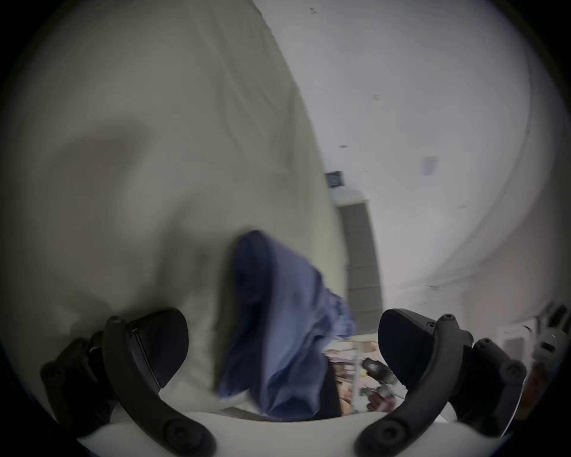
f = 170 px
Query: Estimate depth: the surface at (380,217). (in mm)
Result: 1632 millimetres.
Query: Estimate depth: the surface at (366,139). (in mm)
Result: 1049 millimetres.
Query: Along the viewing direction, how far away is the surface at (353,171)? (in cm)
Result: 133.2 centimetres.
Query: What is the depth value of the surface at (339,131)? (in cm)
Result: 102.9 centimetres.
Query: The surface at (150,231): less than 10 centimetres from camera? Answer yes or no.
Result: Yes.
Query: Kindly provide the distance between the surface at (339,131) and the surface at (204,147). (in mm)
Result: 1195 millimetres.
